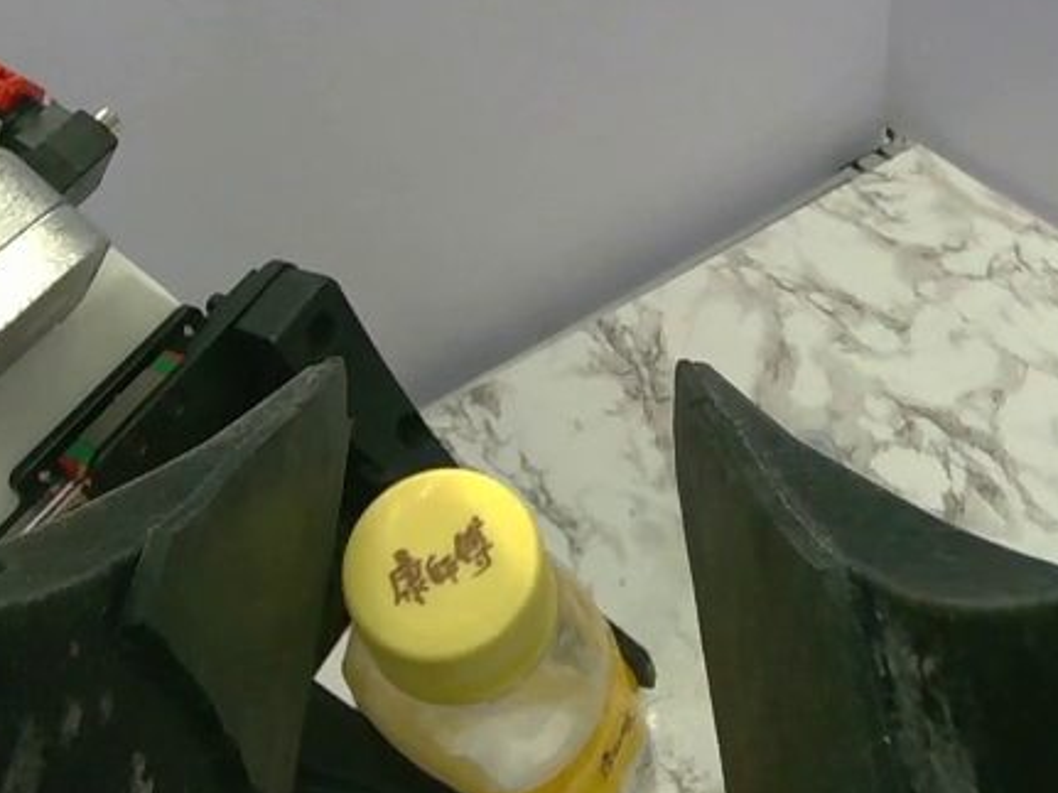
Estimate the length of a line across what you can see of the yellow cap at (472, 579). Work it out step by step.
Physical size ≈ 2.9 cm
Edges: (355, 619), (546, 555)
Apparent size = √((546 - 355)² + (619 - 555)²) = 201 px
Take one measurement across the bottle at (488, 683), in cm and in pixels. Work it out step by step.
Physical size ≈ 4.2 cm
Edges: (396, 748), (595, 609)
Apparent size = √((595 - 396)² + (748 - 609)²) = 243 px
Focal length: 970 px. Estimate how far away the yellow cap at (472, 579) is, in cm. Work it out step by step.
Distance from the camera = focal length · physical size / apparent size = 970 · 2.9 / 201 = 14.0 cm
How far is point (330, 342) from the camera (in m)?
0.202
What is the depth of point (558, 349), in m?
0.825
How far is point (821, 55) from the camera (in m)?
0.854
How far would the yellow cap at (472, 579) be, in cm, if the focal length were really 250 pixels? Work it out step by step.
Distance from the camera = focal length · physical size / apparent size = 250 · 2.9 / 201 = 3.6 cm
